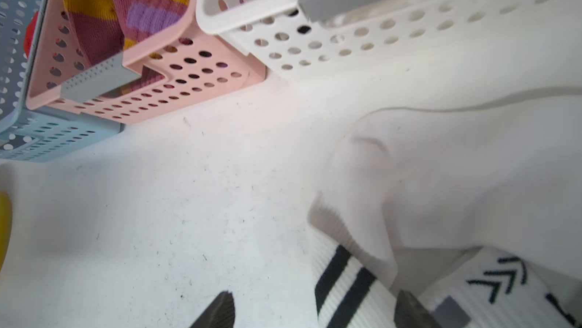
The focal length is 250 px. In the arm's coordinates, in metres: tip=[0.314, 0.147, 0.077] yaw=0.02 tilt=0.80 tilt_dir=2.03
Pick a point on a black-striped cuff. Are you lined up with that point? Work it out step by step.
Black-striped cuff: pixel (352, 326)
Where the gripper would land if lowered vertically: (346, 283)
Error right in the picture ≈ 0.002 m
Error up in the picture ≈ -0.020 m
Picture right, in the arm's axes = (cos(yaw), sin(yaw)) = (cos(0.02), sin(0.02)) = (1.000, 0.020)
Picture up, in the arm's axes = (-sin(yaw), cos(yaw)) = (-0.020, 1.000)
Move = error right · picture right + error up · picture up = 0.002 · (1.000, 0.020) + (-0.020) · (-0.020, 1.000) = (0.002, -0.020) m
Goal = tip + move = (0.314, 0.147) + (0.002, -0.020) = (0.316, 0.127) m
Length of the move = √(0.002² + (-0.020)²) = 0.02010 m
Lined up (within 0.02 m)? 0.02010 ≥ 0.02, so no
